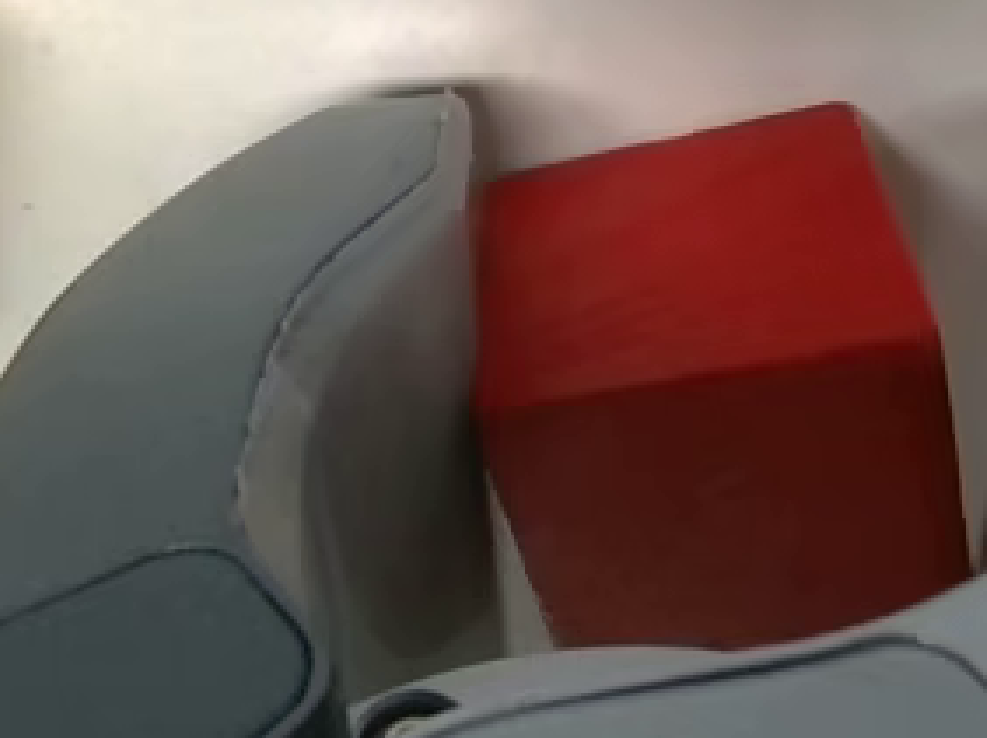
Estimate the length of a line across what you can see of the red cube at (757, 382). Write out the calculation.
Actual span: about 3.8 cm
Endpoints: (485, 440), (940, 344)
Apparent span = sqrt((940 - 485)^2 + (440 - 344)^2) = 465 px
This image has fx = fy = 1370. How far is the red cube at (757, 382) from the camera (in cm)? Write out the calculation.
Distance = focal length * actual span / apparent span = 1370 * 3.8 / 465 = 11.2 cm
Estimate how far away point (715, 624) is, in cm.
12.6
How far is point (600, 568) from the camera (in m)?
0.123
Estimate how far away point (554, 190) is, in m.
0.141
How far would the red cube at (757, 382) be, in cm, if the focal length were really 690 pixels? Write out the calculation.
Distance = focal length * actual span / apparent span = 690 * 3.8 / 465 = 5.6 cm
